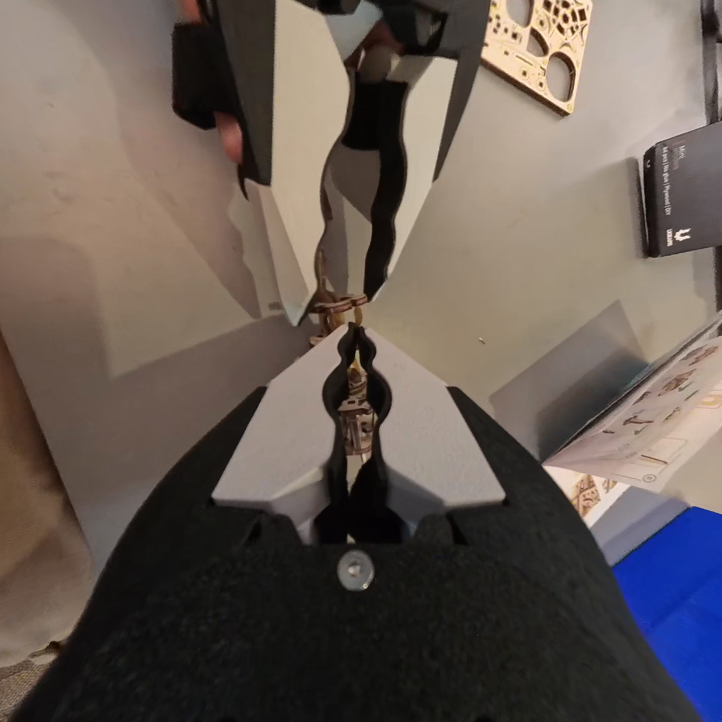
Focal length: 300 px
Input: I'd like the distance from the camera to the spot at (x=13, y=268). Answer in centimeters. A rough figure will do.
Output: approx. 14 cm
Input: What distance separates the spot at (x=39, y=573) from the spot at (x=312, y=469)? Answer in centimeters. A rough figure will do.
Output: approx. 24 cm
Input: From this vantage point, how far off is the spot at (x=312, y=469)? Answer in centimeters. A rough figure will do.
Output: approx. 7 cm
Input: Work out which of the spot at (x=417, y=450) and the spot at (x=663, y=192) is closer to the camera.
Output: the spot at (x=417, y=450)
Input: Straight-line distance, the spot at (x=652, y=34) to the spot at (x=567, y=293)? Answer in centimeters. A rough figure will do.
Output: approx. 25 cm
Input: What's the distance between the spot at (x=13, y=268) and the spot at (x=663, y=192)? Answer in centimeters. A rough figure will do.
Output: approx. 45 cm
